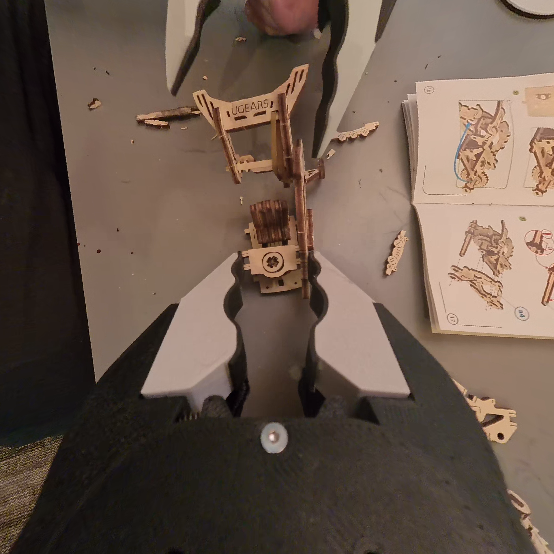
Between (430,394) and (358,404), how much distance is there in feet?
0.06

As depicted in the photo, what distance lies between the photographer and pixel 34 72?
0.663ft

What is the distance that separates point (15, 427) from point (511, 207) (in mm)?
406

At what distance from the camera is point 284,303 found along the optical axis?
0.15 meters

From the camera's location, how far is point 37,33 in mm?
215

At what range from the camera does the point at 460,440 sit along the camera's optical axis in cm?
5.3

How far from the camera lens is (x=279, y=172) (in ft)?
0.40

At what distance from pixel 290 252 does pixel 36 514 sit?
122 mm

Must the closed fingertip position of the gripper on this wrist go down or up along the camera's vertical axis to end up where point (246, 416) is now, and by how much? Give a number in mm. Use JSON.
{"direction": "down", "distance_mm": 95}

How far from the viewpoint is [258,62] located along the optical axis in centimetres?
19.6

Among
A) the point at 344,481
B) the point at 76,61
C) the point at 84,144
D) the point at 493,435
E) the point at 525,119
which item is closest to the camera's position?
the point at 344,481

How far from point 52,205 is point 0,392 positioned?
138 mm

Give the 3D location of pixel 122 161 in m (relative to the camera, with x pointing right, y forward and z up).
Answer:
(-0.118, 0.177, 0.088)

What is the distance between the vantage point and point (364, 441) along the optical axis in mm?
49

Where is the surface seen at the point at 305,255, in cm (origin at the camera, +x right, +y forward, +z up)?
(1.6, 13.0, 1.2)

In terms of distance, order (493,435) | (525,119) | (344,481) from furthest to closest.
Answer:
1. (525,119)
2. (493,435)
3. (344,481)

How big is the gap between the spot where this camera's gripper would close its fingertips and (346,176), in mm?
78

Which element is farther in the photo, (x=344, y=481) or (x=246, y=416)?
(x=246, y=416)

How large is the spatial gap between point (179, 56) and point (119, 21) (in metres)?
0.18

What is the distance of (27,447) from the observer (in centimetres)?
75.5

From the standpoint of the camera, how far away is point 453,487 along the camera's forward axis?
0.04m

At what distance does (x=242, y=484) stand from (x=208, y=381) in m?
0.03

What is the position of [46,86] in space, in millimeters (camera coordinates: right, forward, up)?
(-199, 200, 164)

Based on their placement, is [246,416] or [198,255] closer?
[246,416]

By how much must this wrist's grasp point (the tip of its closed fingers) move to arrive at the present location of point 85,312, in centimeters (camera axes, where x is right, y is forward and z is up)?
(-12.9, 0.4, -3.9)

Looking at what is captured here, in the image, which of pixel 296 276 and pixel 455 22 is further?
pixel 455 22

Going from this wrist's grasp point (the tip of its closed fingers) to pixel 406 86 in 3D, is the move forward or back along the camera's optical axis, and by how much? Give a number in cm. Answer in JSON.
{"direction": "forward", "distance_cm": 3.3}
